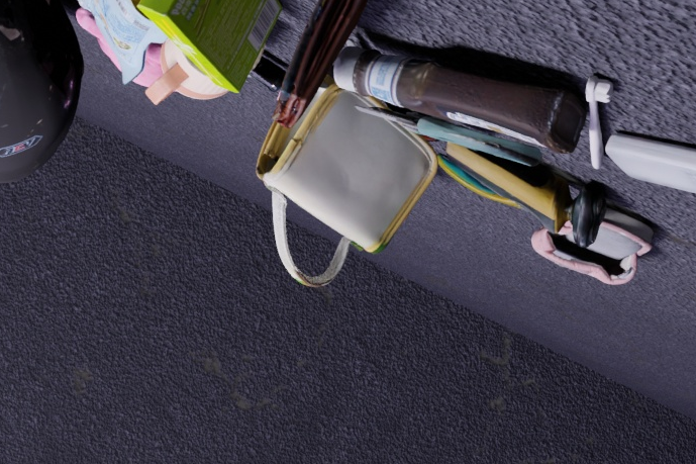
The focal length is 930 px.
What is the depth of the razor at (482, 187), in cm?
101.6
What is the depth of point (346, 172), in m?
0.837
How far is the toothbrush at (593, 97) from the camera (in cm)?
68.5
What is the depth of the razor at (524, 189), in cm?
88.0
